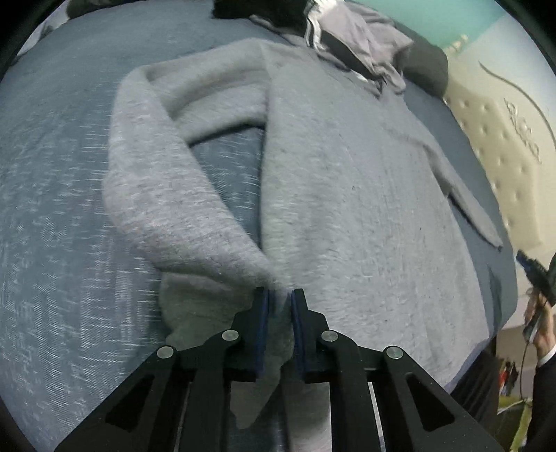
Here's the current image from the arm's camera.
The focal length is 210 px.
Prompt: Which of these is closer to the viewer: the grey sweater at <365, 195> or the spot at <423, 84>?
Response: the grey sweater at <365, 195>

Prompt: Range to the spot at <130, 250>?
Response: 11.8 cm

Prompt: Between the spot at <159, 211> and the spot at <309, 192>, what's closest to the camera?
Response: the spot at <159, 211>

